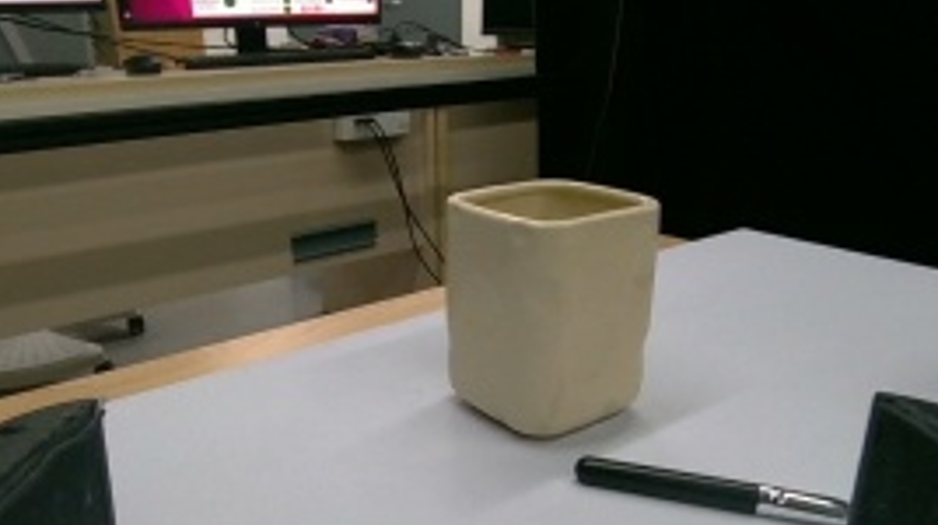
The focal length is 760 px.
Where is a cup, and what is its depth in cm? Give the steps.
Position in the image: (551, 306)
Edge pixels: (446, 308), (649, 308)
Span in pixels = 649 - 446 = 203 px
True span ≈ 9.6 cm
Depth = focal length × true span / span in pixels = 760 × 9.6 / 203 = 35.9 cm
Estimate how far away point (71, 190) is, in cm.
132.1
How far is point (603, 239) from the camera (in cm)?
33.0
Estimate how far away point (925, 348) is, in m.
0.453
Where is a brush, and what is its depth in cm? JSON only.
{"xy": [708, 488], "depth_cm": 31.1}
